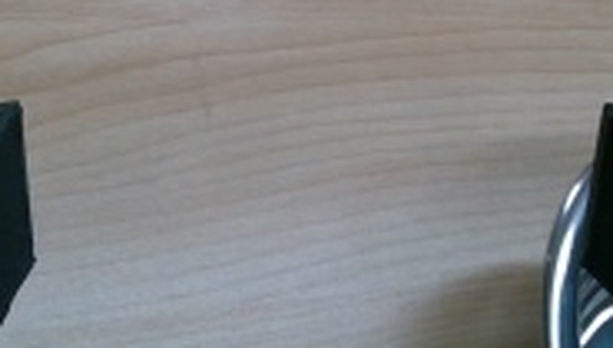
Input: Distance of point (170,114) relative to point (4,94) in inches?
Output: 1.7 inches
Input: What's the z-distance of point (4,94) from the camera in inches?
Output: 7.0 inches
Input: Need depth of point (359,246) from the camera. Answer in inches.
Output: 7.4 inches
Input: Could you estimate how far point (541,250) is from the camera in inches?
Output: 8.0 inches
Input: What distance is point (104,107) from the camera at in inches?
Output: 7.3 inches
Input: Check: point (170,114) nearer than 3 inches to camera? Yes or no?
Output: No
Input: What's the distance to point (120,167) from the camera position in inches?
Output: 7.0 inches
